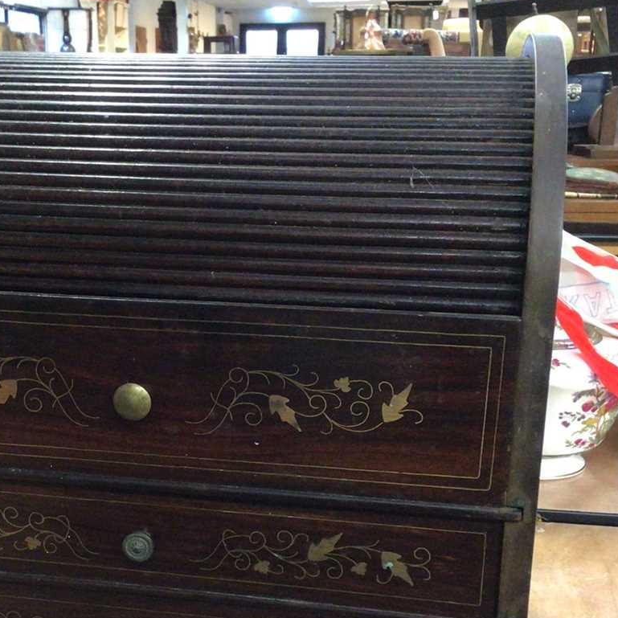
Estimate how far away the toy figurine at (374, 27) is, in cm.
657.8
